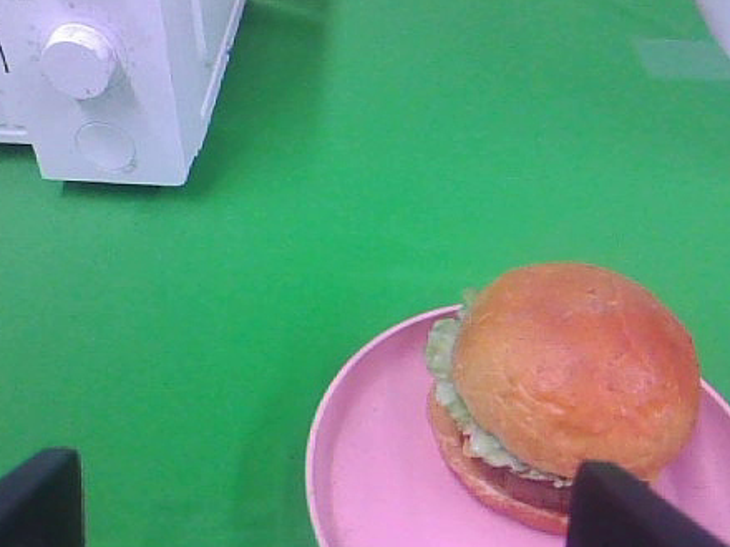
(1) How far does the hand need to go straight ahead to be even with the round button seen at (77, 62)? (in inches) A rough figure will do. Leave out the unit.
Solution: 14
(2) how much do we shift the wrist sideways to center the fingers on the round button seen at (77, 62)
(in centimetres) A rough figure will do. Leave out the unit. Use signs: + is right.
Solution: -13
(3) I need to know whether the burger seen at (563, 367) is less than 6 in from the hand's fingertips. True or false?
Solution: false
